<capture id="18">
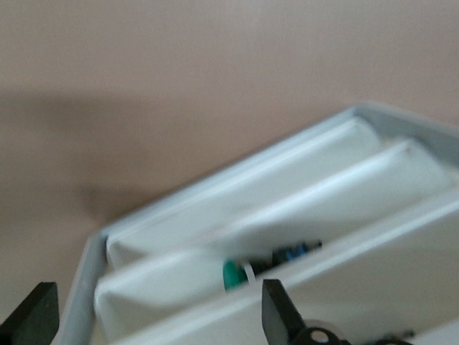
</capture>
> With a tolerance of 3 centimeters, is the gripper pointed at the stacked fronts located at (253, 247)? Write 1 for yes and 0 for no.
0
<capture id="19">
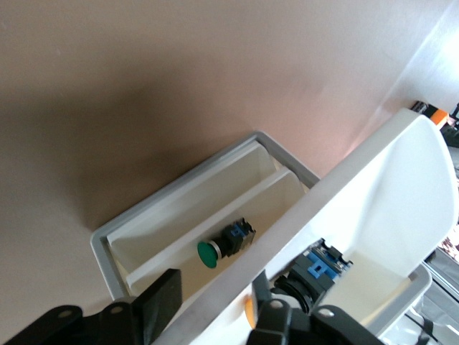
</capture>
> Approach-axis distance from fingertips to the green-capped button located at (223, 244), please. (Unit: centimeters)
Approximately 20.6 centimeters
